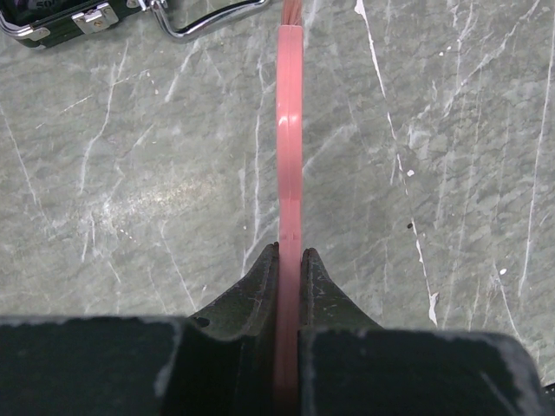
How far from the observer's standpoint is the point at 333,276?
34.4 cm

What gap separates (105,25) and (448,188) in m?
0.330

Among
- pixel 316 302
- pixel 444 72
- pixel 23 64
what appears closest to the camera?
pixel 316 302

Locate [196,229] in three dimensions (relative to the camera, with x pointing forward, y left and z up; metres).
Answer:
(0.331, 0.069, -0.018)

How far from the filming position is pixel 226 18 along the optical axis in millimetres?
327

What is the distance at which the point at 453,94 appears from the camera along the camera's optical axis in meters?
0.355

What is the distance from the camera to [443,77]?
1.161 ft

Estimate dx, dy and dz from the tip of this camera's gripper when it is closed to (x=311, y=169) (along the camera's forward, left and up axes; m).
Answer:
(0.192, -0.025, 0.054)

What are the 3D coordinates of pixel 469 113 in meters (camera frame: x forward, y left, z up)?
(0.357, -0.192, 0.094)

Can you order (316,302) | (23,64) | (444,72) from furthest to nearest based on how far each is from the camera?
(444,72), (23,64), (316,302)

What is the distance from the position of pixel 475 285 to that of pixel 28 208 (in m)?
0.409

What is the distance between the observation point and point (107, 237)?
1.062 ft

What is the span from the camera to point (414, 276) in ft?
1.156

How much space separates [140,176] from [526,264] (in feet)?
1.263

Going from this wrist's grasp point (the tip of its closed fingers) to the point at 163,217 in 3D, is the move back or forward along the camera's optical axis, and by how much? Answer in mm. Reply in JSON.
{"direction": "forward", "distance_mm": 179}

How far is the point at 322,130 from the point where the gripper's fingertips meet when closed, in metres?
0.215

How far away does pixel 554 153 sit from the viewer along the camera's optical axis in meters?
0.368

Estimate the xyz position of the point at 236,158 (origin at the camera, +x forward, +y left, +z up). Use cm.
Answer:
(33.4, 3.5, 4.4)

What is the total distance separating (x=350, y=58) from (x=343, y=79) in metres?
0.021

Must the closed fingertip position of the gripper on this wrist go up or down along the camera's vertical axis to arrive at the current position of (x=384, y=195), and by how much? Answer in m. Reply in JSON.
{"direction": "up", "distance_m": 0.030}

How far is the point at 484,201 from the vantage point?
359mm

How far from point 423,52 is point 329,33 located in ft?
0.309

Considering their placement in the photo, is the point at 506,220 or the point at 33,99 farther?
the point at 506,220

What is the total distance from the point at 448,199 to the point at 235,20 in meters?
0.259

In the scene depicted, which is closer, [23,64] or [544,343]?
[23,64]

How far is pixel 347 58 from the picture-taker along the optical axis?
344 millimetres
